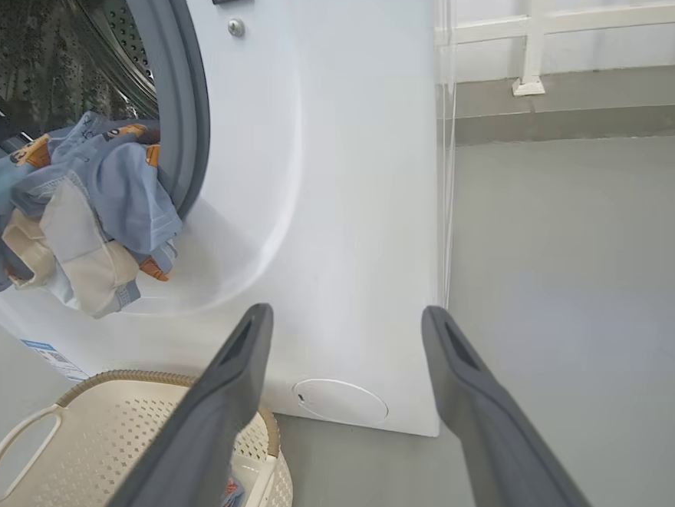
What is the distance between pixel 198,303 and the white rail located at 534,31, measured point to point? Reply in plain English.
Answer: The distance is about 90 centimeters.
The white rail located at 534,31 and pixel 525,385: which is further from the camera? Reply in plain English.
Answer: The white rail located at 534,31 is deeper.
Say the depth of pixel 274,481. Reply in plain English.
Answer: Its depth is about 32 centimeters.
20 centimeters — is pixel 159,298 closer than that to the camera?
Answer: nope
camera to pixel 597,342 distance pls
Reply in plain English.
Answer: About 48 centimeters.
